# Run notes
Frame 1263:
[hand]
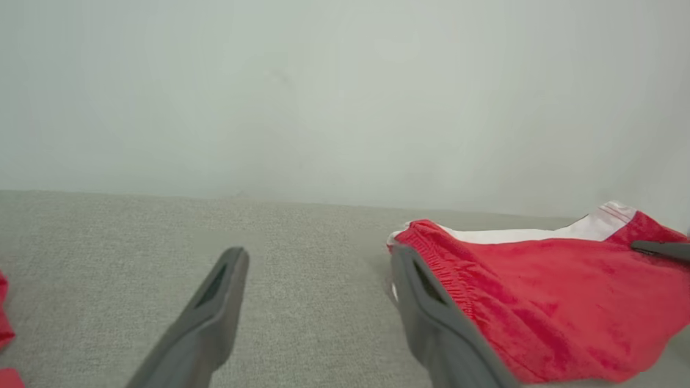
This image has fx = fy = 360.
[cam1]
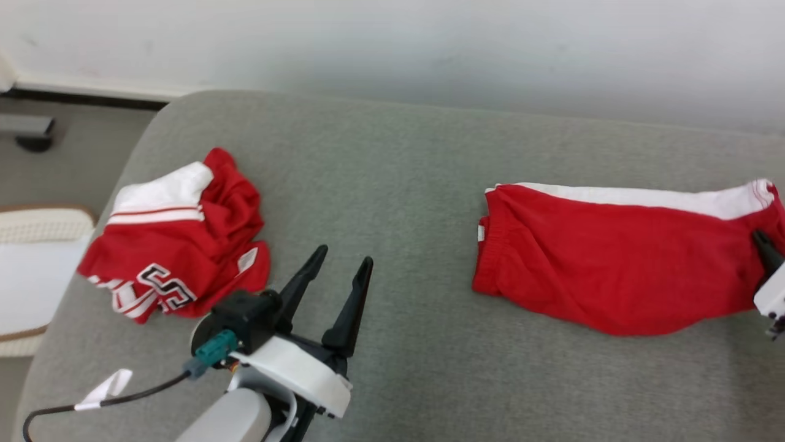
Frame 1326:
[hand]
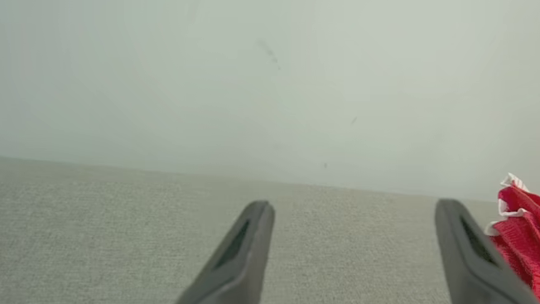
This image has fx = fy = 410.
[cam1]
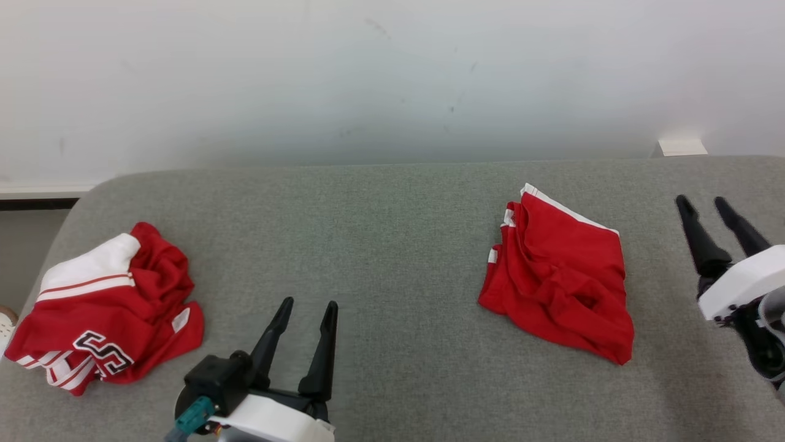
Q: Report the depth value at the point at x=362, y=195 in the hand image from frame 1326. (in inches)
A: 16.7in.
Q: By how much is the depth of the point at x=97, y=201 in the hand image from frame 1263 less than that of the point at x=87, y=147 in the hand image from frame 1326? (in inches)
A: 12.5in.
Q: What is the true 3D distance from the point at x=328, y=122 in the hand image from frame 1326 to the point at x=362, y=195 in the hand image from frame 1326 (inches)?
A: 10.4in.
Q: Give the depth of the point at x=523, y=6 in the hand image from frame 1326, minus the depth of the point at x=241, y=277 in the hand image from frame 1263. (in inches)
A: 20.6in.
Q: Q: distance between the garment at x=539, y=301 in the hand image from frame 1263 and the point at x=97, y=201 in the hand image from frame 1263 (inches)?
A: 15.5in.
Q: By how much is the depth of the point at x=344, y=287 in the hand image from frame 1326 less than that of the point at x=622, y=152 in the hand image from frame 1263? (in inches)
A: 24.7in.
